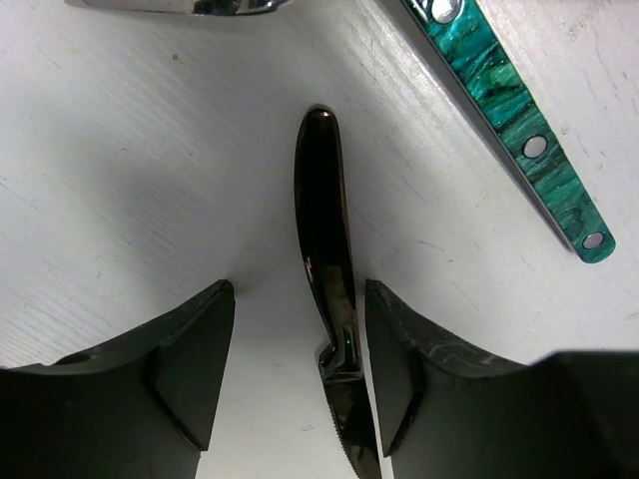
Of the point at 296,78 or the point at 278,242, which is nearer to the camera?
the point at 296,78

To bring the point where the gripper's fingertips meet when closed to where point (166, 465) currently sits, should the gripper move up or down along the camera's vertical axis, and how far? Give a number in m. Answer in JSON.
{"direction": "down", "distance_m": 0.033}

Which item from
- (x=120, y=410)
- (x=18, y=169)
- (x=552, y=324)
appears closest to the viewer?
(x=120, y=410)

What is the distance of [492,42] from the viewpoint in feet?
0.300

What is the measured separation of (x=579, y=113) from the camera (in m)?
0.115

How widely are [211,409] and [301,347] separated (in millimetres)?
53

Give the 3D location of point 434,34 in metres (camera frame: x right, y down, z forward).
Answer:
(0.028, -0.048, 0.090)

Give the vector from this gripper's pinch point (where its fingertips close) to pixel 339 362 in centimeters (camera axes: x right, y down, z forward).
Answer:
(1.7, 3.3, 1.4)

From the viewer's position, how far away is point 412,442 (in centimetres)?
7.9

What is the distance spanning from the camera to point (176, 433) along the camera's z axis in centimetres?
9.1

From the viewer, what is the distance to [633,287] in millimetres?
148

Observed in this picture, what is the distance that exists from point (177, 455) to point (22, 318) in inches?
4.35

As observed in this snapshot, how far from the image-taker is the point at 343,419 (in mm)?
184

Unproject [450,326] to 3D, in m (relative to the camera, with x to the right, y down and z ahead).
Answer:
(0.057, 0.034, 0.159)

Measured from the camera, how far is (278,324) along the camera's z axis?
0.521ft

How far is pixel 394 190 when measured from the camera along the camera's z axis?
12.8 cm

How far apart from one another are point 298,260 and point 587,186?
99 mm

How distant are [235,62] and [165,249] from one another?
6.9cm

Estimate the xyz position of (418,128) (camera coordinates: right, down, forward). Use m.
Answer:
(0.032, -0.035, 0.117)

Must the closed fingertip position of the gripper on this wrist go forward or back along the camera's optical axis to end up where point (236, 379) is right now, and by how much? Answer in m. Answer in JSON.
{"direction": "forward", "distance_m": 0.026}

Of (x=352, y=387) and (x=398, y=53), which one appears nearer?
(x=398, y=53)

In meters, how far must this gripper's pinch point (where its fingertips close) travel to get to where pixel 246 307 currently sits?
0.023

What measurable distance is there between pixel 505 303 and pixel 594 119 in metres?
0.072

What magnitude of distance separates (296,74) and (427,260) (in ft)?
0.257

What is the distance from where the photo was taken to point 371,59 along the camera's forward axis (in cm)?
10.7

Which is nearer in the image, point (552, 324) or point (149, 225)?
point (149, 225)

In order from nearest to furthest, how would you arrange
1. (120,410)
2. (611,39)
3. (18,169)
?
(120,410) → (611,39) → (18,169)
